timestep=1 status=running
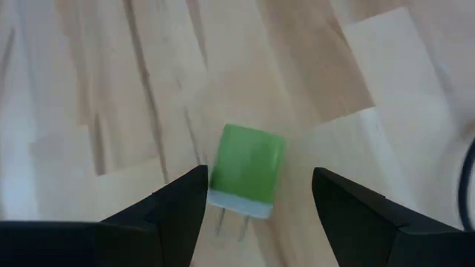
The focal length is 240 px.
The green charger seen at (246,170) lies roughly one centimetre from the fingertips.
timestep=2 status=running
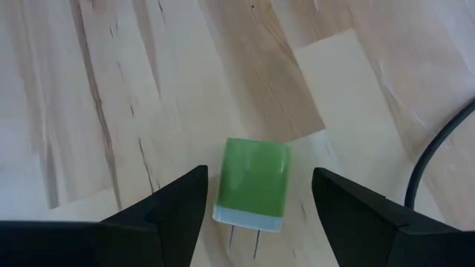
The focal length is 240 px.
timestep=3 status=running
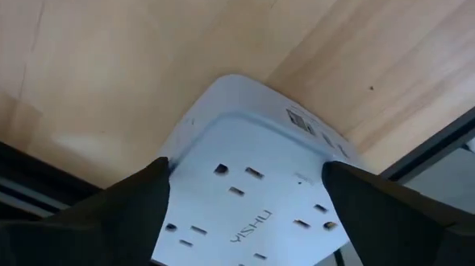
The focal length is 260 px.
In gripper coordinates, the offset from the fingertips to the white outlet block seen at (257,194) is zero centimetres to the right, zero centimetres down and one centimetre back.
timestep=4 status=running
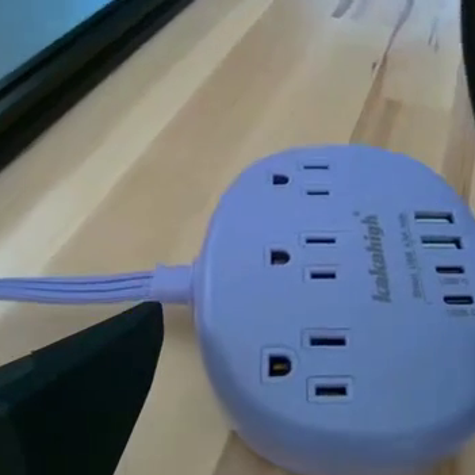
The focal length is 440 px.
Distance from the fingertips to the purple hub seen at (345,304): one centimetre.
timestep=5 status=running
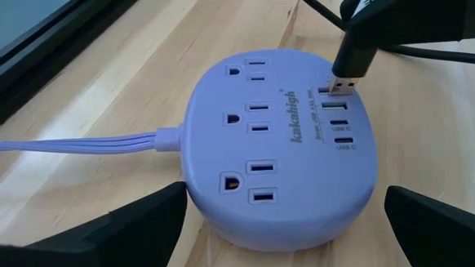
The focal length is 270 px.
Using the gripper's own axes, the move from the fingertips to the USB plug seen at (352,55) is three centimetres to the right, five centimetres up and two centimetres forward.
